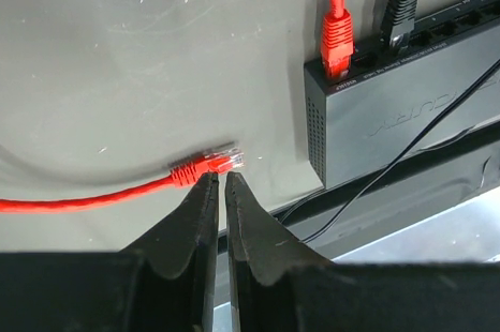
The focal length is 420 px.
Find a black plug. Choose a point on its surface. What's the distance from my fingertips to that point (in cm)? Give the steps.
Where the fingertips would meet: at (221, 183), depth ~ 14.9 cm
Black plug: at (400, 11), depth ~ 19.2 cm
Forward = object depth - fingertip depth = 19.2 - 14.9 = 4.3 cm
Right of the fingertips ~ 8.3 cm
Down from the fingertips ~ -7.4 cm
Total distance = sqrt(forward**2 + right**2 + down**2) = sqrt(4.3**2 + 8.3**2 + (-7.4)**2) = 11.9 cm
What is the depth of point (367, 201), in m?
0.390
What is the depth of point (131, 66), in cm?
18.5
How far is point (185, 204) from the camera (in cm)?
11.2
